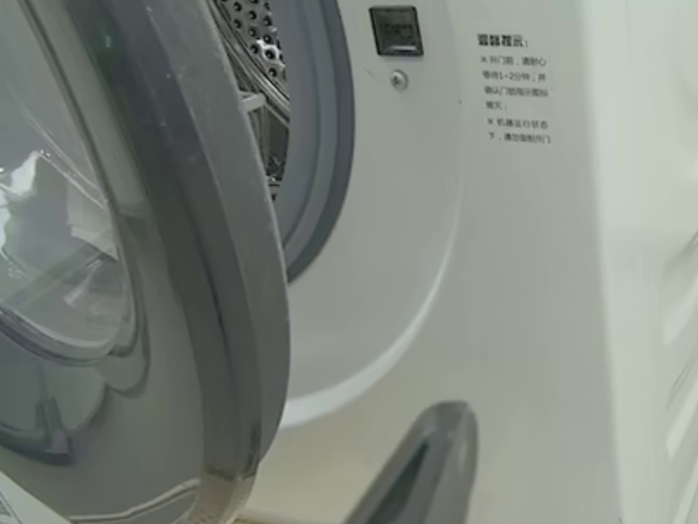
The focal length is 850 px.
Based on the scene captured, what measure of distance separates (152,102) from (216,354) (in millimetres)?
77

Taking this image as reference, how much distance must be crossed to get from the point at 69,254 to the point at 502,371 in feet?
0.829

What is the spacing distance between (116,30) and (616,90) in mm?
171

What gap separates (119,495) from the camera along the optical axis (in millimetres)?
362

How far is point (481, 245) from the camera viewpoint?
1.165 ft

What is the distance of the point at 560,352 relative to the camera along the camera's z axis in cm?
36.3

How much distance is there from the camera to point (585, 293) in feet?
1.123

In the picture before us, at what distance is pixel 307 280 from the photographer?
1.436 ft

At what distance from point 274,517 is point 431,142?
0.886 feet

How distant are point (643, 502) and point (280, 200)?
0.230 meters

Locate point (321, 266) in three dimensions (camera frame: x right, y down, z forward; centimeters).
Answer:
(-1.2, 0.3, 42.7)

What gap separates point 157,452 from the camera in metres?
0.326

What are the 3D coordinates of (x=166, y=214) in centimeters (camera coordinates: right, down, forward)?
(-4.6, -1.2, 25.0)

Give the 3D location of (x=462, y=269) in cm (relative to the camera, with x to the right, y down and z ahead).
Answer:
(4.7, 0.3, 36.7)

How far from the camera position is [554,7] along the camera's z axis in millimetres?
294

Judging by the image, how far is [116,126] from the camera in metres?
0.245

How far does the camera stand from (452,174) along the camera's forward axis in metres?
0.358
